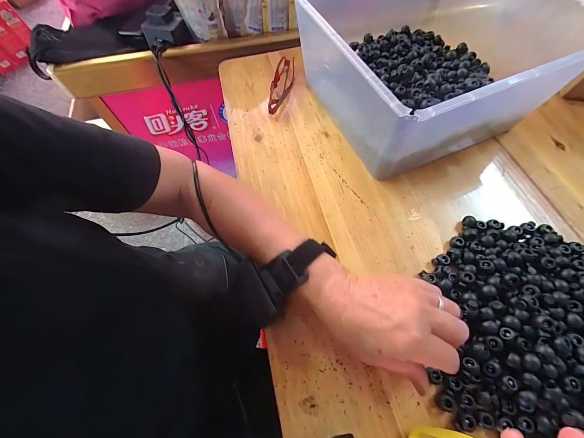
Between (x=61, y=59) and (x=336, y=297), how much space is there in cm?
70.6

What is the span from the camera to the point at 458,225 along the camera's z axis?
13.55 inches

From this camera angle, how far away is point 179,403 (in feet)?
1.045

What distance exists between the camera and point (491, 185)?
0.365 m

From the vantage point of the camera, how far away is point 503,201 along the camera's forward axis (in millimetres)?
357

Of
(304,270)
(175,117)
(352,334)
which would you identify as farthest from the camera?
(175,117)

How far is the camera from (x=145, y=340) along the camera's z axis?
339mm

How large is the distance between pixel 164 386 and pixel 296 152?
1.184ft

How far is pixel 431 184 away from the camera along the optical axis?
1.222 ft

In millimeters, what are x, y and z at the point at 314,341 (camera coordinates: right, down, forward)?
(24, 134, 284)

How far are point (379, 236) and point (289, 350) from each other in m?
0.176

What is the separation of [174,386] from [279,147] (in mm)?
357

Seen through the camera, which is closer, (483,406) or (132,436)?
(483,406)

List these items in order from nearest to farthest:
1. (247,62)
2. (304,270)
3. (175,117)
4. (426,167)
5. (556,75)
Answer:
(304,270)
(556,75)
(426,167)
(247,62)
(175,117)

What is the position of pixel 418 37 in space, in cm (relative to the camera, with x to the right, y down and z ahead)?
(21.8, -31.4, 45.1)

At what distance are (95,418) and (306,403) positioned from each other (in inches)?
9.08

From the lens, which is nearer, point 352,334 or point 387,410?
point 352,334

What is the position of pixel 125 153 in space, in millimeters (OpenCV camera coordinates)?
(-154, -61, 241)

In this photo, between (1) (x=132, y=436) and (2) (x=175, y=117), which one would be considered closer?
(1) (x=132, y=436)

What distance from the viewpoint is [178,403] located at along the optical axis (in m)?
0.318

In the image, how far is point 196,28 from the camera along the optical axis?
20.92 inches

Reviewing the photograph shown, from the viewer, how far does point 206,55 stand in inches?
21.71

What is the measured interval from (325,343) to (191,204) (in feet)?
0.684
